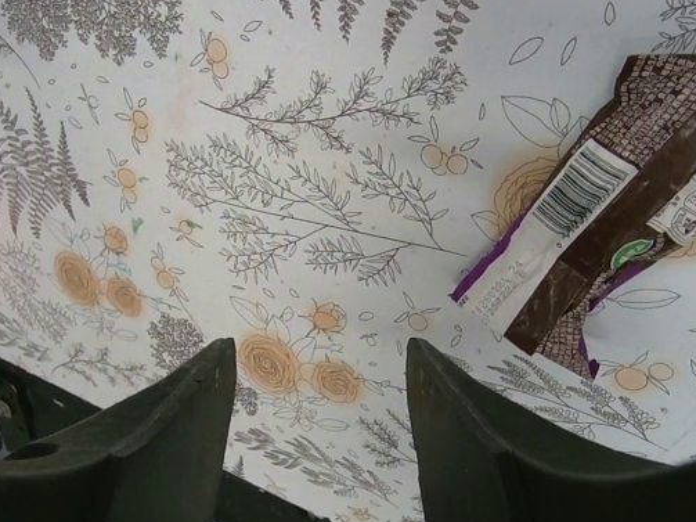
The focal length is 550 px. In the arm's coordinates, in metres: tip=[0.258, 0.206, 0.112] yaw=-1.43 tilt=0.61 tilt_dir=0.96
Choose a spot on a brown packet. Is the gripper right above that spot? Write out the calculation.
Brown packet: at (678, 107)
Going straight down, the gripper lands at: (429, 230)
Error right in the image: about 0.075 m
Error up in the image: about 0.059 m
Image right, in the arm's axes = (cos(yaw), sin(yaw)) = (cos(-1.43), sin(-1.43)) = (0.140, -0.990)
Image up, in the arm's axes = (-sin(yaw), cos(yaw)) = (0.990, 0.140)
Move = error right * image right + error up * image up = 0.075 * (0.140, -0.990) + 0.059 * (0.990, 0.140) = (0.069, -0.066) m
Goal = tip + move = (0.258, 0.206) + (0.069, -0.066) = (0.327, 0.140) m
Distance to move = sqrt(0.069^2 + (-0.066)^2) = 0.095 m
Lined up (within 0.02 m)? 0.095 >= 0.02, so no
